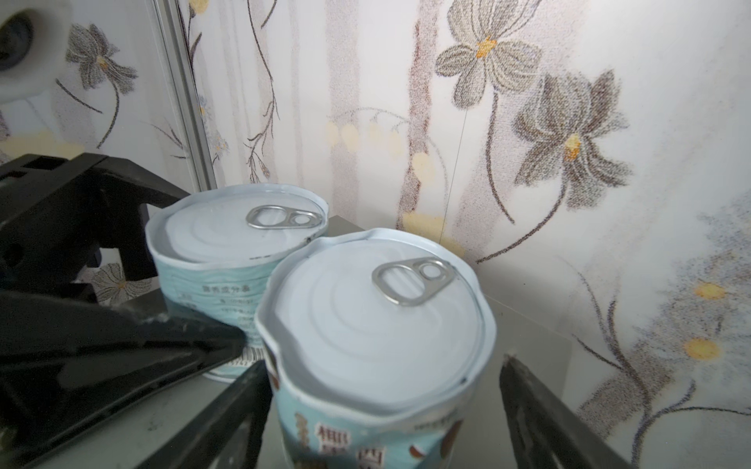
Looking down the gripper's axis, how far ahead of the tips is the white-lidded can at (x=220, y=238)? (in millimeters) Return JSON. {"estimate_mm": 35}
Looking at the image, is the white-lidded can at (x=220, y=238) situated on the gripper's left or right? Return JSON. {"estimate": "left"}
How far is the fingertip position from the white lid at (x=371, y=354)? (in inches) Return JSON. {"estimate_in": 1.1}
